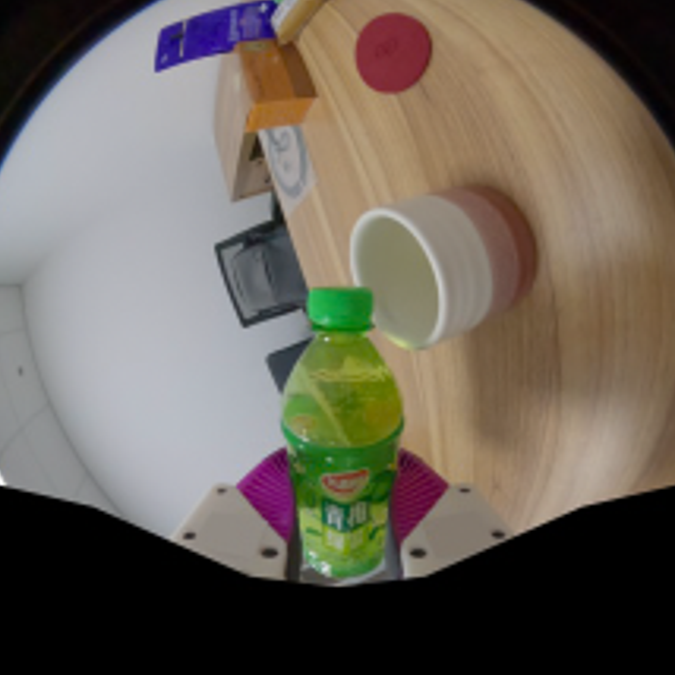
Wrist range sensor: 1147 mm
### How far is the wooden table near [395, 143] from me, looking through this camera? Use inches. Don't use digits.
Seven inches

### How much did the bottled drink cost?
Can't tell from the photo.

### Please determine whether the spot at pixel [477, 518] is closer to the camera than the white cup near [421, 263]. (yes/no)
Yes

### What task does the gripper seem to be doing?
It seems to be holding a drink bottle near a cup, perhaps to pour from it or move it.

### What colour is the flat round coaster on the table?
Dark red.

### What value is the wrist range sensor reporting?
The wrist range sensor reports 1147 mm.

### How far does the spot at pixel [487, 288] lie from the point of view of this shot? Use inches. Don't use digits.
Four inches

